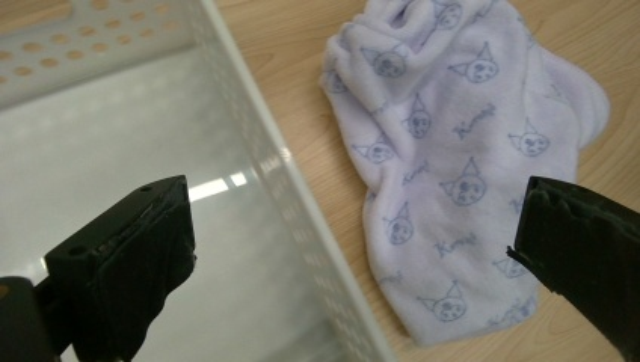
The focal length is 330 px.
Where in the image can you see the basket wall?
[302, 227]

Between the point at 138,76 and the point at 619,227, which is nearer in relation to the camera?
the point at 619,227

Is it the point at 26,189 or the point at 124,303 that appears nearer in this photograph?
the point at 124,303

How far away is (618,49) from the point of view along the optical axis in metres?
0.323

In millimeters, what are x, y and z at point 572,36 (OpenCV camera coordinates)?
(248, -140, 315)

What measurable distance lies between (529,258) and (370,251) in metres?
0.140

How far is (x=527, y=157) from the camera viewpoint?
0.649 feet

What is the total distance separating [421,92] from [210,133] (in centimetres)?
15.0

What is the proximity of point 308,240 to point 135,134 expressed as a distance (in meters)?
0.142

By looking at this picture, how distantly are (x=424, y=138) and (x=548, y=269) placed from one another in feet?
0.515

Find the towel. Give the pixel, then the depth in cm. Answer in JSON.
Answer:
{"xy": [453, 151], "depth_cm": 21.1}

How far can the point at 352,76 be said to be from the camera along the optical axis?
20.6 cm

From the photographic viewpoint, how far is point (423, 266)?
209mm

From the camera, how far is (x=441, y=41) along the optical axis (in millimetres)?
203

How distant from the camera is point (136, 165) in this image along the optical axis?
0.716ft

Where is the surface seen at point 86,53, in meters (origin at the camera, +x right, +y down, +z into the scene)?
(-0.147, -0.081, 0.206)

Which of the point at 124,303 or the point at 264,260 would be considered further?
the point at 264,260

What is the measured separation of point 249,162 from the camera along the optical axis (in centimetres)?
23.2

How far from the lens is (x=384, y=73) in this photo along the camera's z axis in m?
0.203
